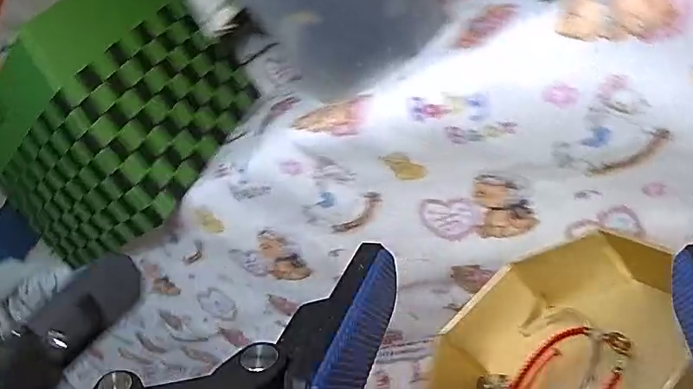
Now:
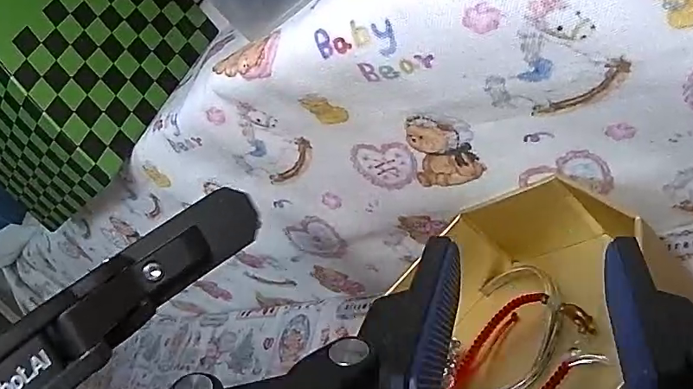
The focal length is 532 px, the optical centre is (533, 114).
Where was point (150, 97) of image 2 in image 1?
[202, 147]
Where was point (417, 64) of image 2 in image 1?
[500, 130]
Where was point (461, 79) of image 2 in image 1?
[535, 144]
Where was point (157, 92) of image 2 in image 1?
[209, 143]
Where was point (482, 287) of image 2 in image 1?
[522, 328]
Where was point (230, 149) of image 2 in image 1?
[298, 199]
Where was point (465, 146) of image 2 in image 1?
[522, 202]
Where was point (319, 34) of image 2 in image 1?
[412, 100]
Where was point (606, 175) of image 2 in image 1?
[639, 228]
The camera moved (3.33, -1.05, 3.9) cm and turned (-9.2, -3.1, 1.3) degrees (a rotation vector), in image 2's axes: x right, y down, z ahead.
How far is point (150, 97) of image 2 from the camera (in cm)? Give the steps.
In image 1: (202, 147)
Lens distortion: too large to triangulate
Depth ≈ 23.9 cm
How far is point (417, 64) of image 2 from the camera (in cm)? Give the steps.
In image 1: (500, 130)
Lens distortion: small
Corrected for the turn = (500, 130) rotated by (9.2, 3.1, -1.3) degrees = (528, 45)
Disparity in x = 528 − 417 = 111 px
Pixels from centre = 528 − 533 = -5 px
Depth = (focal length × move right − pixels from centre × move ahead) ÷ disparity = (532 × 3.33 − (-5) × 3.9) ÷ 111 = (1771.56 − (-19.5)) ÷ 111 = 1791.06 ÷ 111 = 16.1 cm
